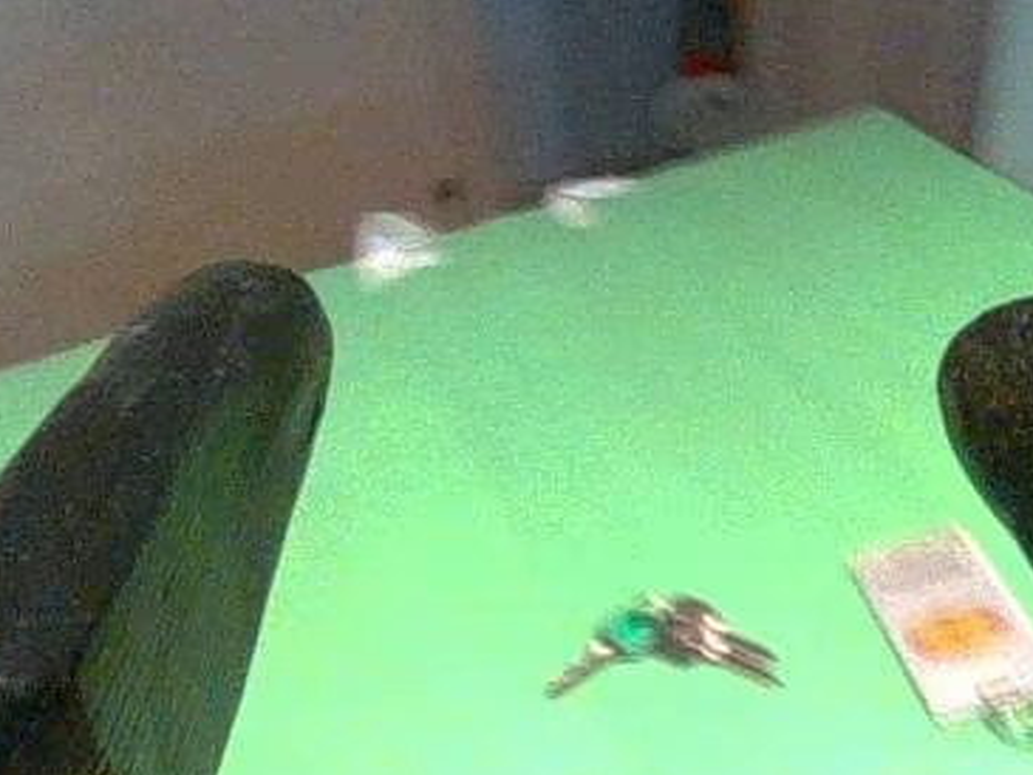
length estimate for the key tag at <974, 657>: 8.5 cm.
